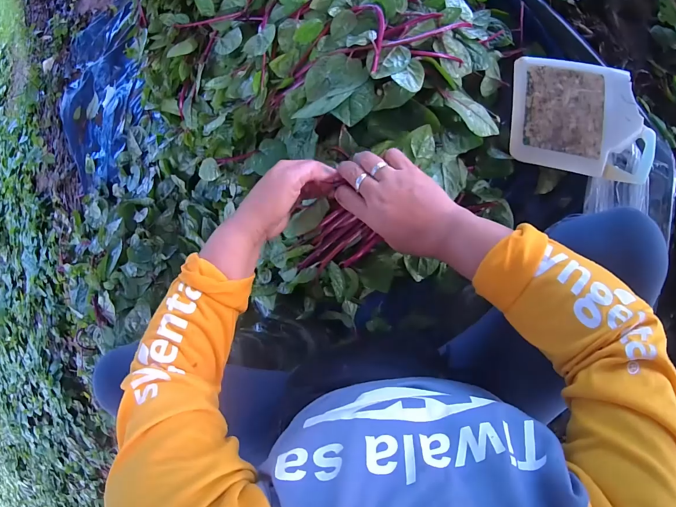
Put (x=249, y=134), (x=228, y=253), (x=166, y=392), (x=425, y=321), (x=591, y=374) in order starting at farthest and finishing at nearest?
(x=425, y=321) → (x=249, y=134) → (x=228, y=253) → (x=166, y=392) → (x=591, y=374)

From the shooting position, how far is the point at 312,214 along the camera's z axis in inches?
17.94

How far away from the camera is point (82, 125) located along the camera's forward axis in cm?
105.5

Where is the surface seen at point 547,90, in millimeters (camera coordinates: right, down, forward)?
(380, -278, 503)

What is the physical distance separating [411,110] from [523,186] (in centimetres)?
31.0

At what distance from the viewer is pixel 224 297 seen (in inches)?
14.29

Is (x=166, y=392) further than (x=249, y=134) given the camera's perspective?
No

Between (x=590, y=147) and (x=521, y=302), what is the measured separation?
1.273 feet

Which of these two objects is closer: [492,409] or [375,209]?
[492,409]

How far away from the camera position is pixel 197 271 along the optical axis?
1.160ft

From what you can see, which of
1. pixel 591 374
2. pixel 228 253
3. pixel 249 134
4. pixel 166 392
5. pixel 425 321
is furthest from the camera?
pixel 425 321

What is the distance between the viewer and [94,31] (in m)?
1.04

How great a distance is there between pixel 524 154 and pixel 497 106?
0.15 meters

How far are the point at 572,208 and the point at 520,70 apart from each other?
28.6 cm

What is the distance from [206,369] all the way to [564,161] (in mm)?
648

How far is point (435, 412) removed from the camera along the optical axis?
0.27 meters

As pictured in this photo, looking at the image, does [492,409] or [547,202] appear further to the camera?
[547,202]

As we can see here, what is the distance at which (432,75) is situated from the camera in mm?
466

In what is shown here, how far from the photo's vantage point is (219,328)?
36.5cm

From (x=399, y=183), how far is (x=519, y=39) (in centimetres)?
52.4

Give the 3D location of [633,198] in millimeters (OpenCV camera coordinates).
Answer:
(592, -94, 519)

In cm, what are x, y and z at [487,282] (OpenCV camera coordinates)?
(14.7, 3.0, 32.9)

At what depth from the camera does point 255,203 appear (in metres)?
0.37
